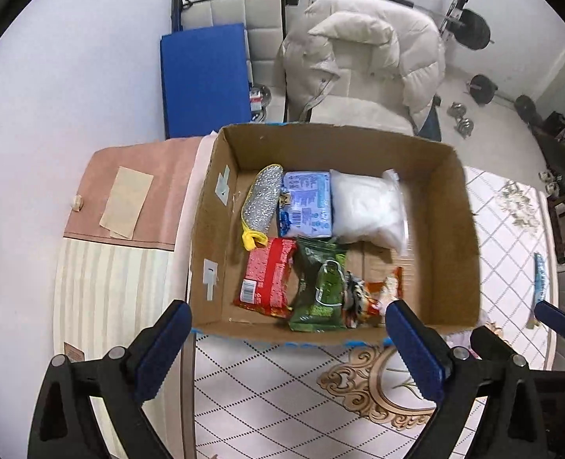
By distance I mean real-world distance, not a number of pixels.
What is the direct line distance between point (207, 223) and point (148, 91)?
647 millimetres
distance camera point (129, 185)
395 millimetres
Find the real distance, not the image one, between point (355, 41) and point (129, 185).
788 millimetres
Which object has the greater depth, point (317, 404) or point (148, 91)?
Point (148, 91)
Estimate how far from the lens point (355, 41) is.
594 millimetres
